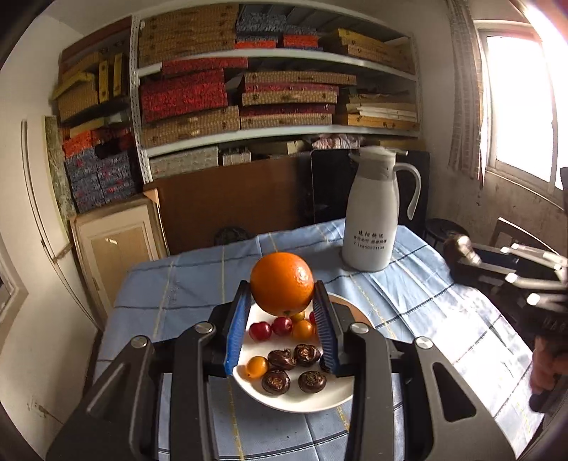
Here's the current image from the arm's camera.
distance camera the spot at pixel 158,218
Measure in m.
The spot at pixel 158,218 sits about 1.025 metres away.
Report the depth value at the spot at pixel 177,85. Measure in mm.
Approximately 767 millimetres.
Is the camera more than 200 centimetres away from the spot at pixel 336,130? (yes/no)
No
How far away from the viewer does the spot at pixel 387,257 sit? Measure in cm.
Depth: 51.1 centimetres.
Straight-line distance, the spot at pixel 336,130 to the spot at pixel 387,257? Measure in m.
Looks like 0.962 metres.
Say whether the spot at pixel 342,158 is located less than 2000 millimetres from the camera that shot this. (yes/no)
Yes
